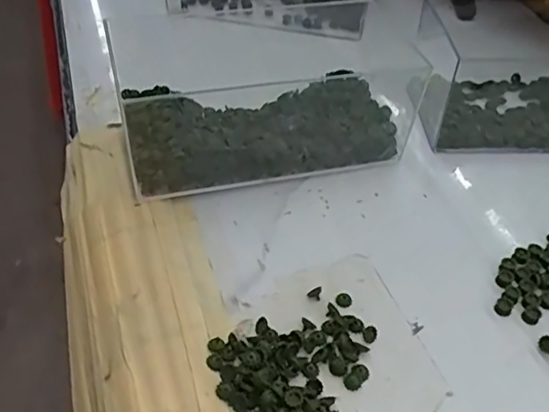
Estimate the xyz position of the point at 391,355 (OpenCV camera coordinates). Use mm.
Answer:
(57, 72, 279)

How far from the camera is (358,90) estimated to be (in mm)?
391

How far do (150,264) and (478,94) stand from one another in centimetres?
27.8

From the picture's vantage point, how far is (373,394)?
0.867 feet

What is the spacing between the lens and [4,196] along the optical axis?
1412 mm

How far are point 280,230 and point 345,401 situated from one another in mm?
109

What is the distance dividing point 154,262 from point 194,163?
6.3 centimetres

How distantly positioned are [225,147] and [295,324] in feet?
0.356

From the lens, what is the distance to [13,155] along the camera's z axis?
1344 mm

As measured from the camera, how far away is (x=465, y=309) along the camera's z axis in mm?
298

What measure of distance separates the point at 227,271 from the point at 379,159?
0.414 feet

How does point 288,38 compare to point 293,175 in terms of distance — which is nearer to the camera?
point 293,175

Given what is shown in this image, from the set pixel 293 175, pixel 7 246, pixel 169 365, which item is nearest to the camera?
pixel 169 365

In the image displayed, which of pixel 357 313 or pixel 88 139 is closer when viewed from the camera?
pixel 357 313

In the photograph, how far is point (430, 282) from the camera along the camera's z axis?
1.016 feet

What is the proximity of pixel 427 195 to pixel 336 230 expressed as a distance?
6.5 centimetres

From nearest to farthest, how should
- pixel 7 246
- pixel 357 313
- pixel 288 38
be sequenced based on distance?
pixel 357 313, pixel 288 38, pixel 7 246

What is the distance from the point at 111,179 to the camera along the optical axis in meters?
0.352

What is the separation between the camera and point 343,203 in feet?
1.152

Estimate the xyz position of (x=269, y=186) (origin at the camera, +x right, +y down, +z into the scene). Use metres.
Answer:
(-0.003, -0.012, 0.355)

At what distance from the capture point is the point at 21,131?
4.238 feet

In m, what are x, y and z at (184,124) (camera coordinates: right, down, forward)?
(-0.055, -0.050, 0.354)

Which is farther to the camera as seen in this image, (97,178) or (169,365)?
(97,178)
